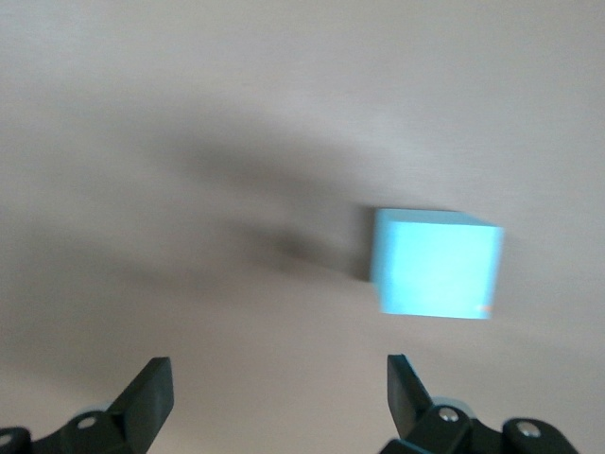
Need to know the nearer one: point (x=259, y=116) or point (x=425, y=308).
Point (x=425, y=308).
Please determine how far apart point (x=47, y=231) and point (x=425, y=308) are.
0.287 m.
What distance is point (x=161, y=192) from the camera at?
0.275 m.
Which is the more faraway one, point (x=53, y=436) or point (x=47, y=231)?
Point (x=47, y=231).
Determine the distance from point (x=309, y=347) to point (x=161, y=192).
0.167 m.
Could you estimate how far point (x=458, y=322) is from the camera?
0.281 m.
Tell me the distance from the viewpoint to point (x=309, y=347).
0.292 m.
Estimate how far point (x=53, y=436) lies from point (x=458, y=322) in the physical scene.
0.261 m.
